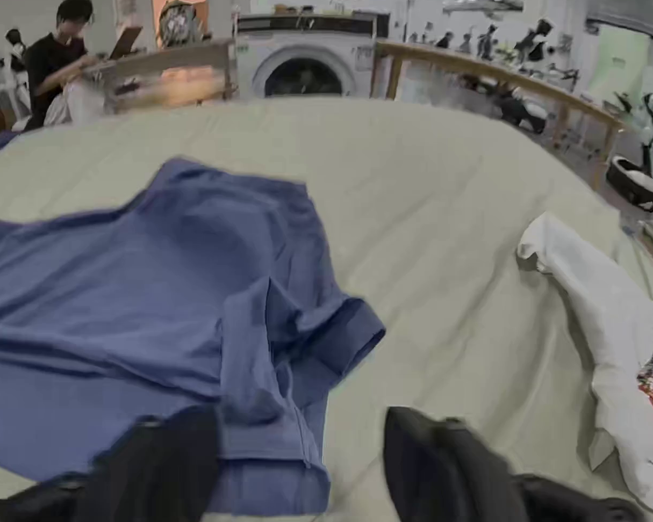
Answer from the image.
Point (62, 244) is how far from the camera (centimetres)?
26 cm
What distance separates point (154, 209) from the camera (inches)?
11 in
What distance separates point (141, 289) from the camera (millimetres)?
229 mm
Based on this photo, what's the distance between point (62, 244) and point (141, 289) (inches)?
6 in
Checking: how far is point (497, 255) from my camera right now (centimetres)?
30 cm
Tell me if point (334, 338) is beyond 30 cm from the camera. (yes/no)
no
